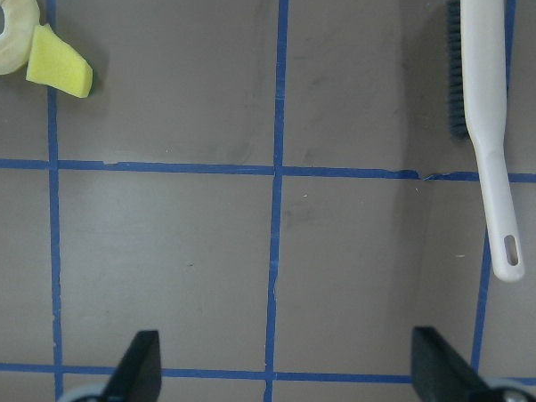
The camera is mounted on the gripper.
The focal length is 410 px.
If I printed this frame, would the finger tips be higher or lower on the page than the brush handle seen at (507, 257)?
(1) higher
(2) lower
2
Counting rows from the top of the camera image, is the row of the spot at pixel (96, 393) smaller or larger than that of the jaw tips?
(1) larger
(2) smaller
1
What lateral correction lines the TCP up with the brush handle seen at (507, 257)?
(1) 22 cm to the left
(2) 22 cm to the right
2
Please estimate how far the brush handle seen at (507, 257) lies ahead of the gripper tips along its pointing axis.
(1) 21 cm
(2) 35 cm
1
